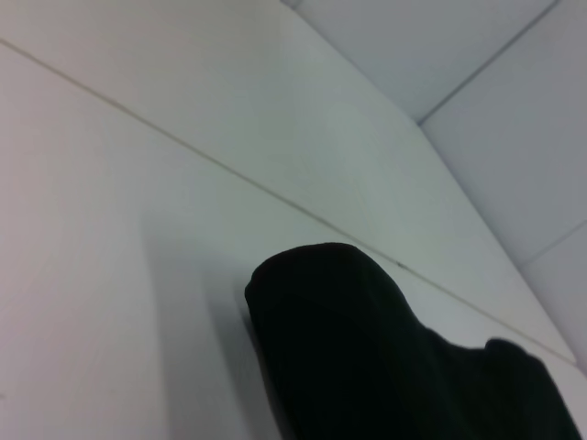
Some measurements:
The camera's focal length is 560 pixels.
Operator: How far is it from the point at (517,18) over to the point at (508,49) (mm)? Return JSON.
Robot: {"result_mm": 57}
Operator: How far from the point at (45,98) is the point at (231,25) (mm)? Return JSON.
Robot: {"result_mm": 367}
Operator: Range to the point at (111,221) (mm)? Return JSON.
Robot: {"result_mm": 239}
